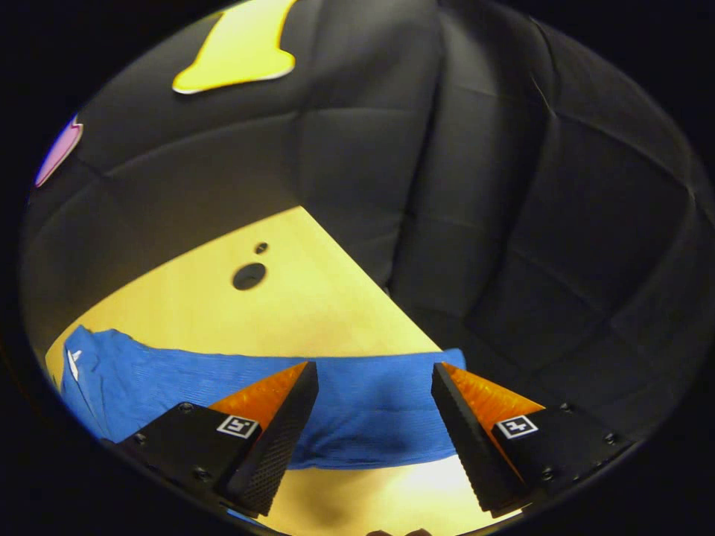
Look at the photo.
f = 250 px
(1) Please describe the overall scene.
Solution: A gripper with black and orange fingers is positioned above a yellowish table on which a piece of blue fabric lies. Dark, creased material surrounds the table, and a yellow shape and a purple shape appear against it at the upper left.
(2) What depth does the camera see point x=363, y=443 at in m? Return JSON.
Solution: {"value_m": 0.143}
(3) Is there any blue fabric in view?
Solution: Yes, blue fabric is in view.
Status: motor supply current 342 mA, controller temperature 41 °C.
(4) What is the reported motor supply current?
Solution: The reported motor supply current is 342 mA.
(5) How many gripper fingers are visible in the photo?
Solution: There are two gripper fingers visible.
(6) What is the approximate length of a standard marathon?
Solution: About 42.2 kilometres.
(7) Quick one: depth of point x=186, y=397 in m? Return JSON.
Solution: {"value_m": 0.167}
